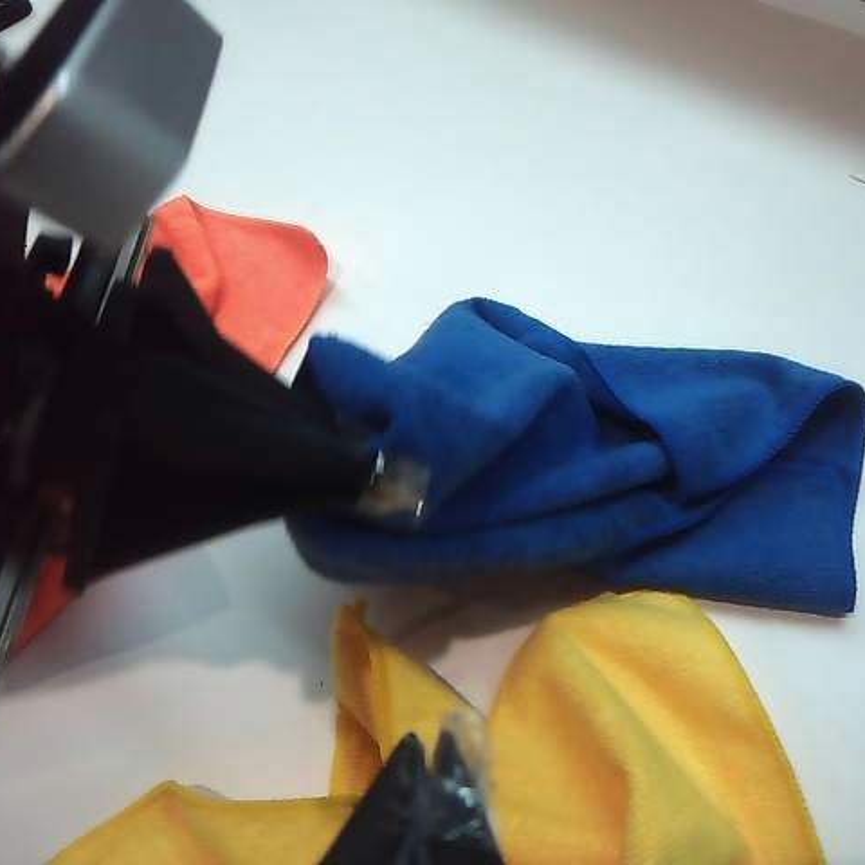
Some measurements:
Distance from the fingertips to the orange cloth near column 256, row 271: 40.3 cm.
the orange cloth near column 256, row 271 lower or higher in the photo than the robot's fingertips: Higher.
